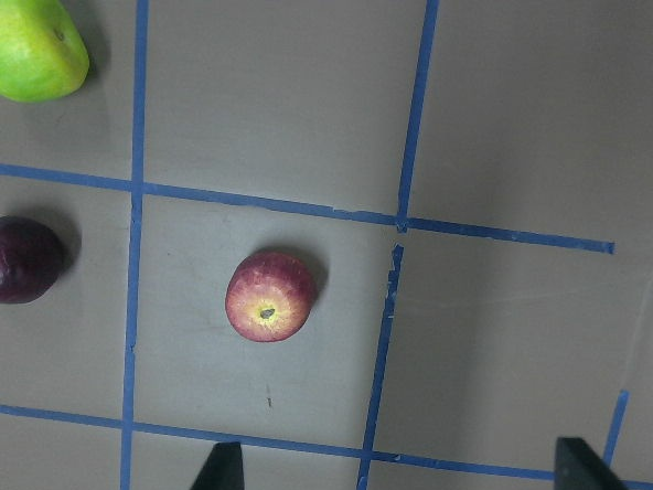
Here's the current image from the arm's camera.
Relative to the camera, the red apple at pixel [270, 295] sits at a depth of 41.5 cm.
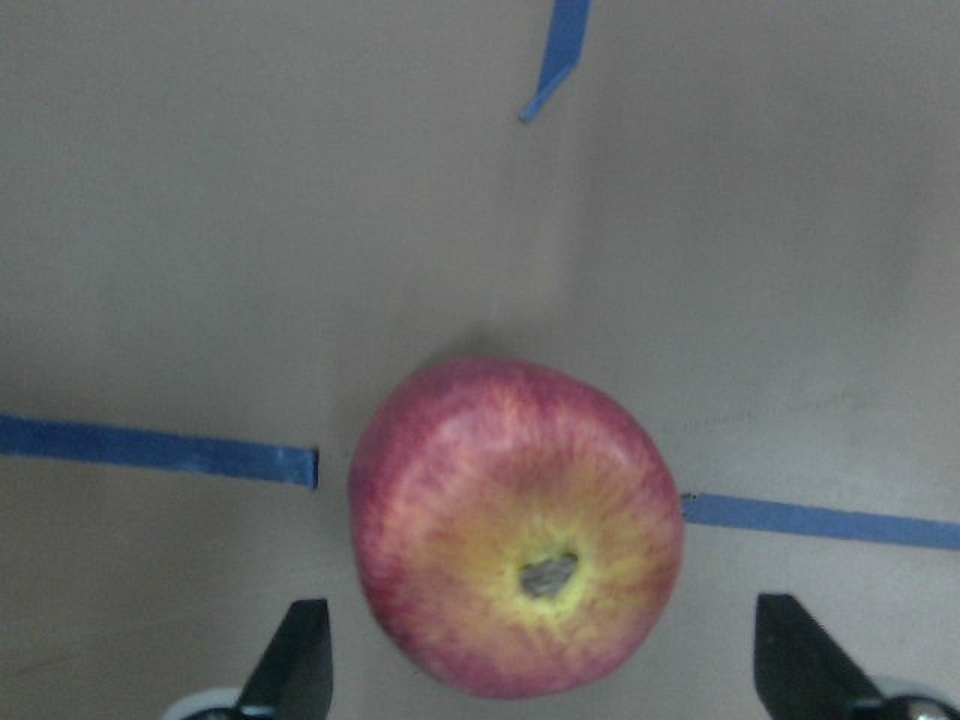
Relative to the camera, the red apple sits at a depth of 14.3 cm.
